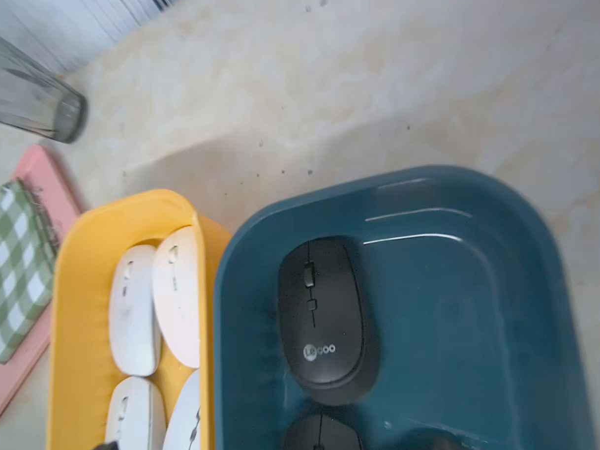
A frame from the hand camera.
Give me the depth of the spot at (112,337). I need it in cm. 26.2
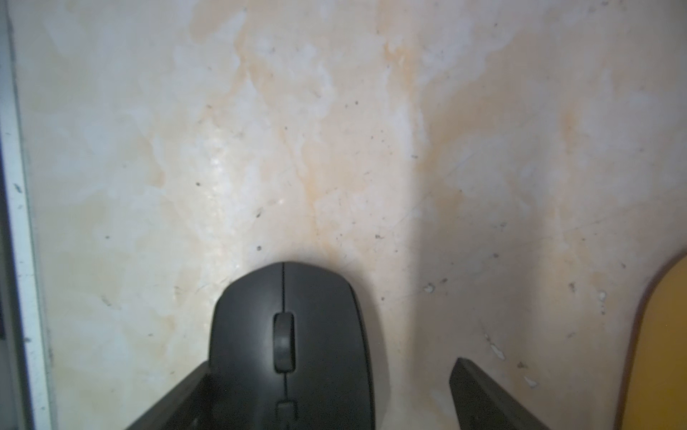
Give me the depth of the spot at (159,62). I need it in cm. 9.0
